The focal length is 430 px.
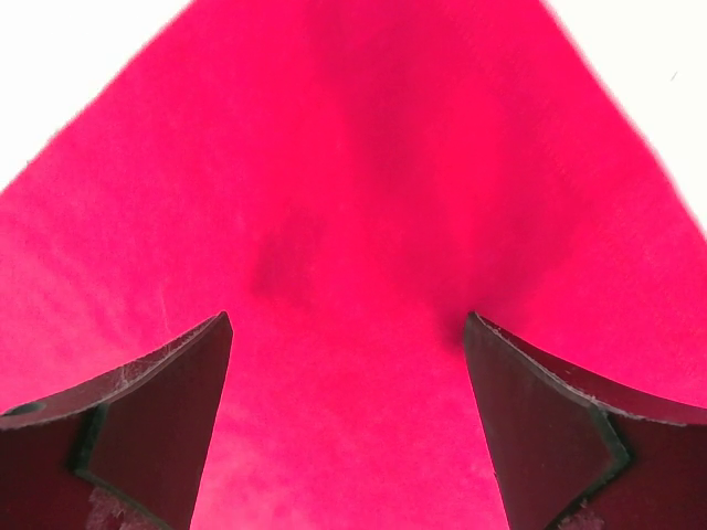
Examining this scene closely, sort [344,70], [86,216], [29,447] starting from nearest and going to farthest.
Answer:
[29,447]
[344,70]
[86,216]

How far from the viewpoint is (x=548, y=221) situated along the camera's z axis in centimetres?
13.8

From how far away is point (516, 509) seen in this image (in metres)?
0.10

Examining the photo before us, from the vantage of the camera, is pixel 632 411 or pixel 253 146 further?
pixel 253 146

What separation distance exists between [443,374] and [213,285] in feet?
0.31

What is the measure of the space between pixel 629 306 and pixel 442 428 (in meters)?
0.08

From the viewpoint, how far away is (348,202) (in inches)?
5.80

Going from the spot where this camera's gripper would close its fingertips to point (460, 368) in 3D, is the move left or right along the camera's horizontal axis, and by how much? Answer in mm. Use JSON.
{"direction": "right", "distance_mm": 42}

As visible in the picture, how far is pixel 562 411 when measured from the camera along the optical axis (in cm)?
8.1

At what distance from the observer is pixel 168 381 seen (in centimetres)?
9.9

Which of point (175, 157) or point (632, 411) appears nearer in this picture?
point (632, 411)

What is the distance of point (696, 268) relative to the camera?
13.4cm

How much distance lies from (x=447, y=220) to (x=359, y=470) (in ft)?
0.37

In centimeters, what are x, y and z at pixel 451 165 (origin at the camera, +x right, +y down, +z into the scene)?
(3.2, -3.2, 13.8)

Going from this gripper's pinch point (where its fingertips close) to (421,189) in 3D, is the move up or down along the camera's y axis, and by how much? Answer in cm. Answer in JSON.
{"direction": "up", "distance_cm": 4.6}

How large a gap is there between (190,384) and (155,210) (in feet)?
0.26

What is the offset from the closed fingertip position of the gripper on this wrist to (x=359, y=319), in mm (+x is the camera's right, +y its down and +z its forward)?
(5, -1, 12)

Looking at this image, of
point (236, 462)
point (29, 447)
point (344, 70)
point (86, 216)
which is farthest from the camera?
point (236, 462)

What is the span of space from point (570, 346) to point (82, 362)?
7.98 inches

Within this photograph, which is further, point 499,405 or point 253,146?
point 253,146

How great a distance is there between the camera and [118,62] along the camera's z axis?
146 millimetres

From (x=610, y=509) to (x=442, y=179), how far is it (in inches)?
3.88

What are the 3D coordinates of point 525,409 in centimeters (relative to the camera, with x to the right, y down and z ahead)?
(4.0, 3.3, 9.8)

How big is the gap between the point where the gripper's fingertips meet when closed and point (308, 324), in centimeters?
2.2

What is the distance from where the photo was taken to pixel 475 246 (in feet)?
0.47

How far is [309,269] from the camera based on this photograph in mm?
158

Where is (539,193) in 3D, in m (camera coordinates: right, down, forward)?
(0.059, -0.023, 0.136)
